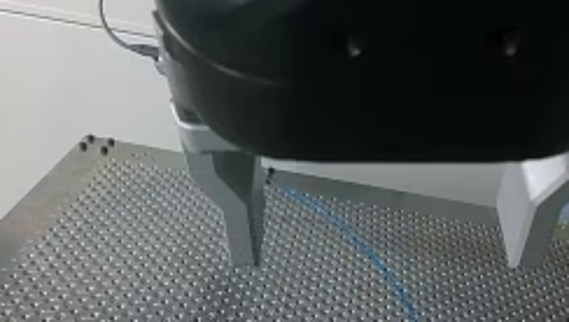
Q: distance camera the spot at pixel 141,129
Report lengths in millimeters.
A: Looks like 1609 millimeters.
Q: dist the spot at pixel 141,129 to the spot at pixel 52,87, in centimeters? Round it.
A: Approximately 20 centimeters.
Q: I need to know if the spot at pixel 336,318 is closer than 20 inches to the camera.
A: No
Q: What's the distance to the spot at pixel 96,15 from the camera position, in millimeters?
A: It's roughly 1523 millimeters from the lens.
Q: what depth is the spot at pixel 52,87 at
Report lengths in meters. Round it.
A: Roughly 1.60 meters from the viewpoint.
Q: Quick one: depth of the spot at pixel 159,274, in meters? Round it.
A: 0.80 meters from the camera.
